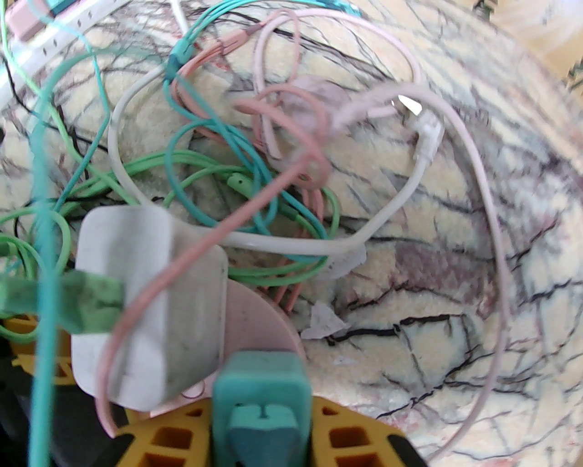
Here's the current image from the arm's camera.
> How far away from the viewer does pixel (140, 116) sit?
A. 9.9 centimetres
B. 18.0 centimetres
B. 18.0 centimetres
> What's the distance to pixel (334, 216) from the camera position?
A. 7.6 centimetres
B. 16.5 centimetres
B. 16.5 centimetres
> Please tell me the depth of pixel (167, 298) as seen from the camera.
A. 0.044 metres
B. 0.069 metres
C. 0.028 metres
B. 0.069 metres
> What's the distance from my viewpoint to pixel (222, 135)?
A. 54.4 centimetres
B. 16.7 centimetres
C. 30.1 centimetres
B. 16.7 centimetres
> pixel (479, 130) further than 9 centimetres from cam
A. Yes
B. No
A. Yes
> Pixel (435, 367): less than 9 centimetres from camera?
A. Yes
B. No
B. No
